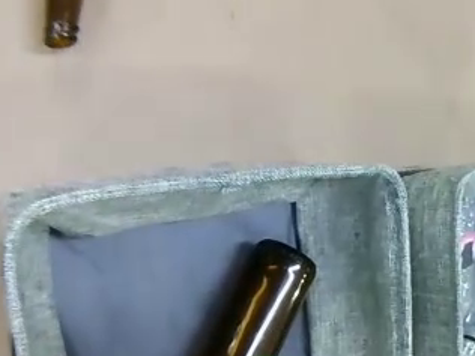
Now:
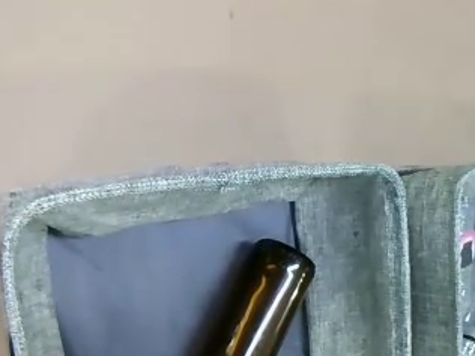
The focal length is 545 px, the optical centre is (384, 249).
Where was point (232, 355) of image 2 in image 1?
[233, 355]
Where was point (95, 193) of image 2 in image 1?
[97, 194]
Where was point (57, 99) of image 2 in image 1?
[58, 100]
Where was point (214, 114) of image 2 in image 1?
[215, 115]
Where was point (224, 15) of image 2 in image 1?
[225, 16]
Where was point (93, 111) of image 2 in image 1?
[95, 112]
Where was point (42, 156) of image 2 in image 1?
[43, 157]
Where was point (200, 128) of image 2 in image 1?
[201, 129]
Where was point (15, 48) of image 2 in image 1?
[16, 49]
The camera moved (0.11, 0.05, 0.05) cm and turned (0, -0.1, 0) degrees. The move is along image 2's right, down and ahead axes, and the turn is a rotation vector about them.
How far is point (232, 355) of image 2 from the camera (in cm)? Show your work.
In image 1: (233, 355)
Lens distortion: too large to triangulate
Depth by eye ≈ 38.8 cm
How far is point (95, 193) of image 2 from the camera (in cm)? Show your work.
In image 1: (97, 194)
Lens distortion: too large to triangulate
Depth by eye ≈ 25.9 cm
